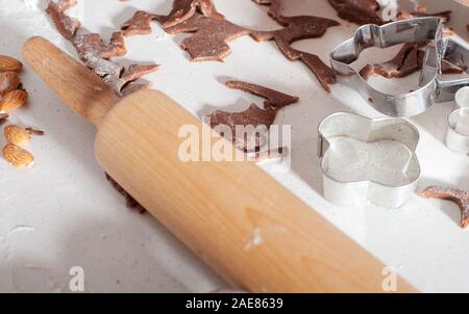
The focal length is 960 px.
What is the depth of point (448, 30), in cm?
62.3
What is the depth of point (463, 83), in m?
0.56
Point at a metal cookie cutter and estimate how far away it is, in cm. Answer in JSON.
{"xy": [385, 42], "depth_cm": 61.1}
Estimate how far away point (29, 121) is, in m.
0.58
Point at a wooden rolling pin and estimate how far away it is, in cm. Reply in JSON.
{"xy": [208, 190], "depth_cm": 47.8}
